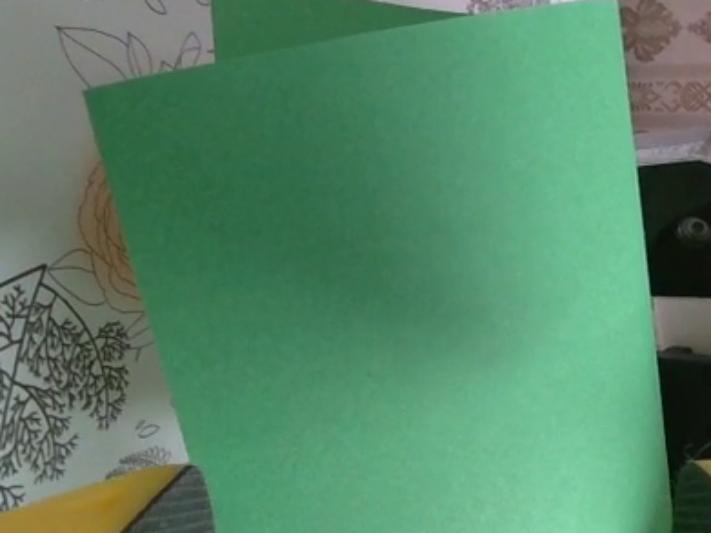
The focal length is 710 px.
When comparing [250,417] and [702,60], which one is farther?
[702,60]

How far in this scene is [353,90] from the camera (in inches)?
3.60

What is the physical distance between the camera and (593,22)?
0.322 feet

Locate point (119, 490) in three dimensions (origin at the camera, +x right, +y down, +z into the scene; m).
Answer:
(-0.027, 0.026, 0.087)

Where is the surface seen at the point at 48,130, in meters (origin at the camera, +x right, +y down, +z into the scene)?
(-0.058, -0.026, 0.141)

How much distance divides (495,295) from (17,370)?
0.093 m

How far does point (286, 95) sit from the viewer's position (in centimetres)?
9.1

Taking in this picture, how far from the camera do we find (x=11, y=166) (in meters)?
0.135

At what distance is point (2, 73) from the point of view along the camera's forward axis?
0.131m

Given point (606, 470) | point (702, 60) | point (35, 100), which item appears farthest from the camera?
point (702, 60)

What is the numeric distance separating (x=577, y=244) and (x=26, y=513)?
7.9cm

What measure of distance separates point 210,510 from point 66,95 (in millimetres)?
88

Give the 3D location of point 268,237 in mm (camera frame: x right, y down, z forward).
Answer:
(-11, -4, 95)

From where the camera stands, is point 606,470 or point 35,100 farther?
point 35,100

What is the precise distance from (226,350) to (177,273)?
0.012 meters

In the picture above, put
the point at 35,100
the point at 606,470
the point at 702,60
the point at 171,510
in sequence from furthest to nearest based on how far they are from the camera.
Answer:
the point at 702,60, the point at 35,100, the point at 606,470, the point at 171,510

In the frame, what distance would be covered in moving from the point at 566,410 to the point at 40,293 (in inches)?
3.98

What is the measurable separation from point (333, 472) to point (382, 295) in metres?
0.027

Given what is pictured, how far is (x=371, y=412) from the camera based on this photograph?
103mm

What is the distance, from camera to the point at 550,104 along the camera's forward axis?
0.321ft

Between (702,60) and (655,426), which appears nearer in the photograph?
(655,426)

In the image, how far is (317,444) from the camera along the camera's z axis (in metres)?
0.103

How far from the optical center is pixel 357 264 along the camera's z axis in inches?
3.84
